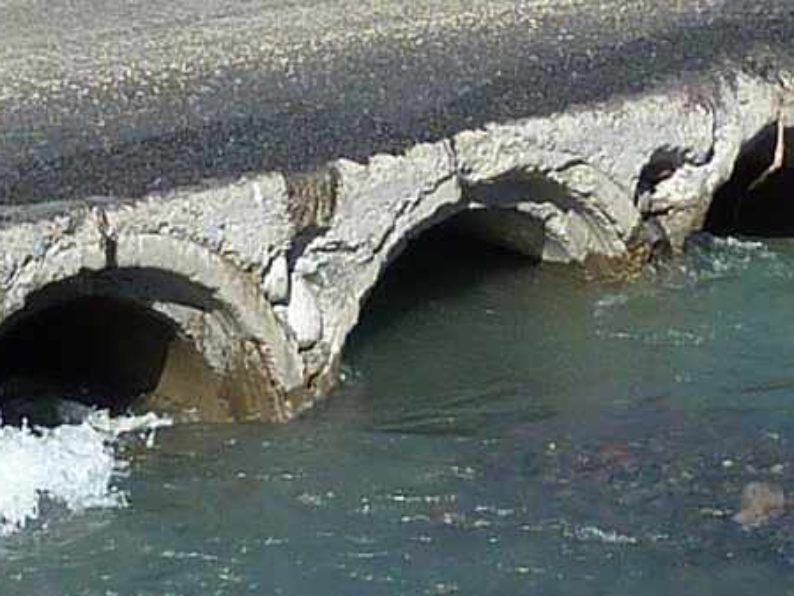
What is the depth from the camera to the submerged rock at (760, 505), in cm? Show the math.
Opposite edges: (739, 505), (786, 505)
Physical span parallel to the image plane ≈ 25.0 cm
Span in pixels = 786 − 739 = 47 px
Focal length ≈ 2390 px
Depth = focal length × physical span / span in pixels = 2390 × 25.0 / 47 = 1271.3 cm
